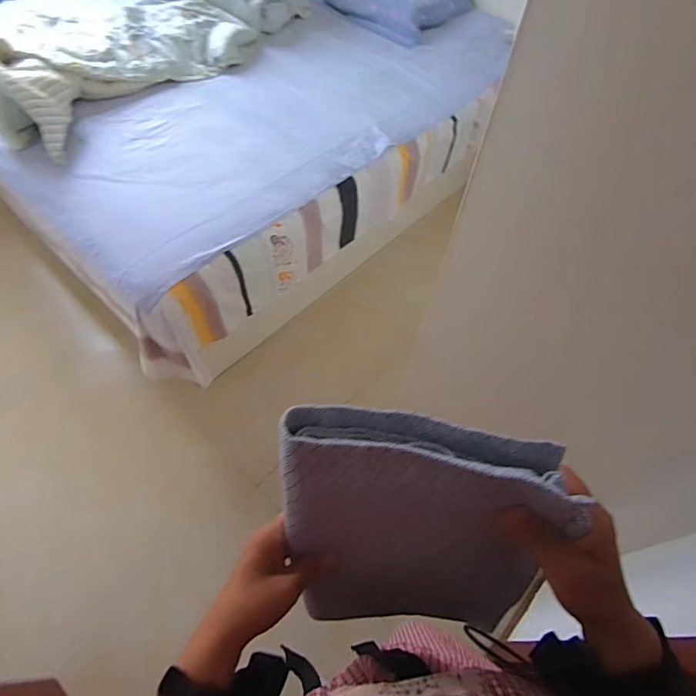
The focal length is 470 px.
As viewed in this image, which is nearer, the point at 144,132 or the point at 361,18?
the point at 144,132

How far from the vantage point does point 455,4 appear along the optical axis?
2158mm

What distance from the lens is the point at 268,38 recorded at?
1978 mm

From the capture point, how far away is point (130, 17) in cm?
174.4

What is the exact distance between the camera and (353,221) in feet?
5.373

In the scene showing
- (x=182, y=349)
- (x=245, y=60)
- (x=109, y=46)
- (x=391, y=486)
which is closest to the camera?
(x=391, y=486)

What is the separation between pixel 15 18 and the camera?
1846 millimetres

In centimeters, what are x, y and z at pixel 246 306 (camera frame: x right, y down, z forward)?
(-32.0, -13.0, 146.9)

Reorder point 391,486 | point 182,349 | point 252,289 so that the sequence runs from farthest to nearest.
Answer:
point 252,289, point 182,349, point 391,486

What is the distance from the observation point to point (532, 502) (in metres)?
0.333

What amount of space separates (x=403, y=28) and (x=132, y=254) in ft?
5.246

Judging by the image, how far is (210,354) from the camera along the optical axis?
4.763ft

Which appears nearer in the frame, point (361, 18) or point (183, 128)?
point (183, 128)

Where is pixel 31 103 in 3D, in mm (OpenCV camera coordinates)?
(-945, -729, 1387)

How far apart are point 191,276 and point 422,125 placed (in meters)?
1.033

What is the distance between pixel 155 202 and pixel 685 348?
4.391ft

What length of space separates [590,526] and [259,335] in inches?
54.13

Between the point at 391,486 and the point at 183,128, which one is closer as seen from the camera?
the point at 391,486

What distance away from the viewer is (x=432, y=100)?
69.47 inches

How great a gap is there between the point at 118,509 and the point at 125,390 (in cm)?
38.7

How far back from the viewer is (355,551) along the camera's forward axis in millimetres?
429

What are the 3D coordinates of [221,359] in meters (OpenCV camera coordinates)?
(-0.410, 0.036, 1.504)

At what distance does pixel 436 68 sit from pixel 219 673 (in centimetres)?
208.4
